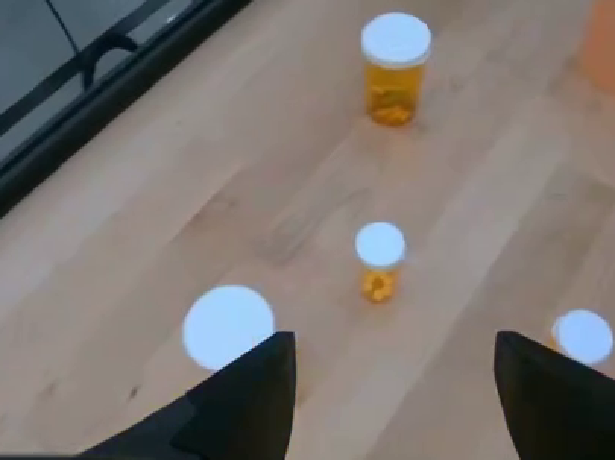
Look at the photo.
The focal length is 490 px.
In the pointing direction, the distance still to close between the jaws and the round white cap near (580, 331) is 117 millimeters.
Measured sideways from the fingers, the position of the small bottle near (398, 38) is 18 millimeters to the right.
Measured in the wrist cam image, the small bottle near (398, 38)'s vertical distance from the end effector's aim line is 88 millimeters up.
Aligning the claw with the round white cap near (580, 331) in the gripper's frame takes 100 millimeters to the right and 54 millimeters down.
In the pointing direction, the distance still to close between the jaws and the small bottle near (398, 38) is 251 millimeters.
